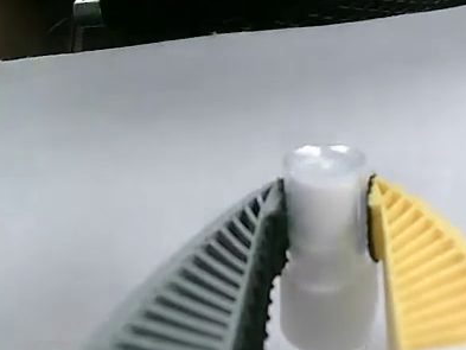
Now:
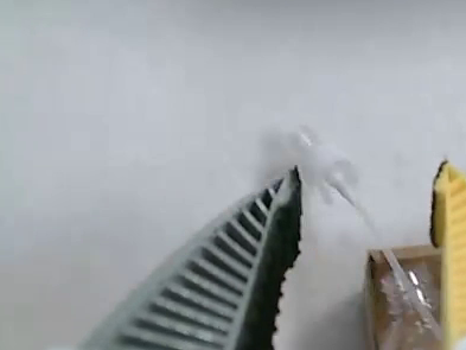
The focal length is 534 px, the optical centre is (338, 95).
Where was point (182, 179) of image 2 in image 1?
[65, 310]
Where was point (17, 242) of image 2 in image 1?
out of view
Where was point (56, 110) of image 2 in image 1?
out of view
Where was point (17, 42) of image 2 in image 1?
out of view
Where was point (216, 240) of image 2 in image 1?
on the gripper
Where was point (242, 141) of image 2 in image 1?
[133, 258]
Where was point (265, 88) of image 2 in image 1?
[158, 194]
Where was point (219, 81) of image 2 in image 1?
[109, 191]
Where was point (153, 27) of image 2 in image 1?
[38, 138]
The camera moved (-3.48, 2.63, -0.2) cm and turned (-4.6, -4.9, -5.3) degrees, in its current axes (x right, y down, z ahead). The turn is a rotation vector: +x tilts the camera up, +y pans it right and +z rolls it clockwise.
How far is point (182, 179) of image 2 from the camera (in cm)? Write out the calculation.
Same point in image 1: (65, 310)
Lens distortion: small
Corrected for the turn = (65, 310) rotated by (4.6, 4.9, 5.3) degrees = (111, 232)
Parallax in x = 111 − 182 = -71 px
Pixels from centre = 111 − 338 = -227 px
Depth = (focal length × move right − pixels from centre × move ahead) ÷ parallax = (534 × (-3.48) − (-227) × (-0.2)) ÷ (-71) = (-1858.32 − 45.4) ÷ (-71) = -1903.72 ÷ (-71) = 26.8 cm
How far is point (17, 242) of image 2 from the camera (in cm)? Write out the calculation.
Same point in image 1: out of view, so can't triangulate
Depth by eye ≈ 25.4 cm
